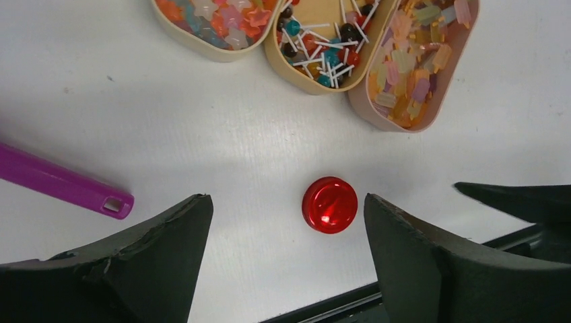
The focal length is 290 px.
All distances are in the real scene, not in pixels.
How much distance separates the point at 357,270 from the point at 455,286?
0.31 meters

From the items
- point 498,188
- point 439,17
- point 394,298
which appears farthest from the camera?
point 439,17

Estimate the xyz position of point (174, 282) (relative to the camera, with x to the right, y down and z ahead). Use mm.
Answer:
(-41, 42, 104)

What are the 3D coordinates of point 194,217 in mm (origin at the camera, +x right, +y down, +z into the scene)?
(-41, 23, 126)

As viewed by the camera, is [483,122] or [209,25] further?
[483,122]

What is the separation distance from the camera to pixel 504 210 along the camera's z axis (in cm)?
24.6

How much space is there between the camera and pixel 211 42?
9.73 inches

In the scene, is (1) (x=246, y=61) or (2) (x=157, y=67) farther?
(1) (x=246, y=61)

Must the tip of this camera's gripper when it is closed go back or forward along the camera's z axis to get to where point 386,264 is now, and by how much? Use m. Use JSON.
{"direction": "back", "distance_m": 0.033}

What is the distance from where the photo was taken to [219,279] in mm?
302

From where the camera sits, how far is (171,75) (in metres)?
0.27

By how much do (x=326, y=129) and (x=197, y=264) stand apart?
228 millimetres

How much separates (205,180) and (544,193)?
278mm

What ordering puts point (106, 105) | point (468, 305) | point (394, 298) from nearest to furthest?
1. point (468, 305)
2. point (394, 298)
3. point (106, 105)

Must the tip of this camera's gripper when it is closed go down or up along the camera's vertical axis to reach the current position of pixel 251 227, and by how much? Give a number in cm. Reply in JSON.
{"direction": "down", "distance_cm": 4.7}

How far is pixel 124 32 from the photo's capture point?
0.831ft

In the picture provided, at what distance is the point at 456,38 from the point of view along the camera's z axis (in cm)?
33.2

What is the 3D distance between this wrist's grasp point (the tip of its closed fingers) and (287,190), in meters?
0.17

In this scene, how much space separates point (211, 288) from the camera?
0.986ft

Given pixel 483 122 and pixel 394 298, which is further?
pixel 483 122

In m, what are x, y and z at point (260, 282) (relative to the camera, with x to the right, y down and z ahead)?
(-0.032, 0.128, 0.317)

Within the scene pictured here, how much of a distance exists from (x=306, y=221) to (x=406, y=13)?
0.26m

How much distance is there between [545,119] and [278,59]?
0.44m

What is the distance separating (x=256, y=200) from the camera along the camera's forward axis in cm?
30.7

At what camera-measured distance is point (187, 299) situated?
11.8cm

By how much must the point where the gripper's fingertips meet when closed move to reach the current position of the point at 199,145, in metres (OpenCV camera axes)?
(-0.086, -0.037, 0.134)

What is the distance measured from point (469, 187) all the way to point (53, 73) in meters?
0.36
